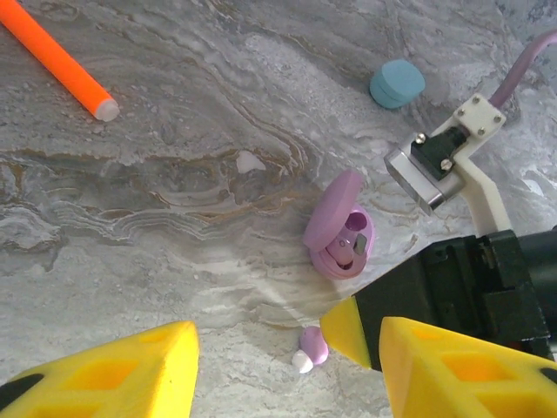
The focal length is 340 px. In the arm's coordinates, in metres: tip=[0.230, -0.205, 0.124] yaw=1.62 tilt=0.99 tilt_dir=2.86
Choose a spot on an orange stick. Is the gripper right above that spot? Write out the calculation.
Orange stick: at (16, 19)
Where the gripper would land: (198, 358)
Gap right in the picture ≈ -0.130 m
Gap up in the picture ≈ 0.178 m
Picture right, in the arm's axes = (cos(yaw), sin(yaw)) = (cos(1.62), sin(1.62)) = (-0.049, 0.999)
Picture up, in the arm's axes = (-sin(yaw), cos(yaw)) = (-0.999, -0.049)
Move = gap right × picture right + gap up × picture up = -0.130 × (-0.049, 0.999) + 0.178 × (-0.999, -0.049) = (-0.171, -0.139) m
Target = tip + move = (0.230, -0.205) + (-0.171, -0.139) = (0.059, -0.344) m
Distance to move = √((-0.171)² + (-0.139)²) = 0.220 m
Lined up (within 0.02 m)? 0.220 ≥ 0.02, so no
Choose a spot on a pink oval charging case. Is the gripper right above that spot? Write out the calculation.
Pink oval charging case: at (339, 218)
Where the gripper would land: (198, 358)
Gap right in the picture ≈ 0.061 m
Gap up in the picture ≈ 0.072 m
Picture right, in the arm's axes = (cos(yaw), sin(yaw)) = (cos(1.62), sin(1.62)) = (-0.049, 0.999)
Picture up, in the arm's axes = (-sin(yaw), cos(yaw)) = (-0.999, -0.049)
Move = gap right × picture right + gap up × picture up = 0.061 × (-0.049, 0.999) + 0.072 × (-0.999, -0.049) = (-0.075, 0.057) m
Target = tip + move = (0.230, -0.205) + (-0.075, 0.057) = (0.155, -0.148) m
Distance to move = √((-0.075)² + 0.057²) = 0.094 m
Lined up (within 0.02 m)? 0.094 ≥ 0.02, so no
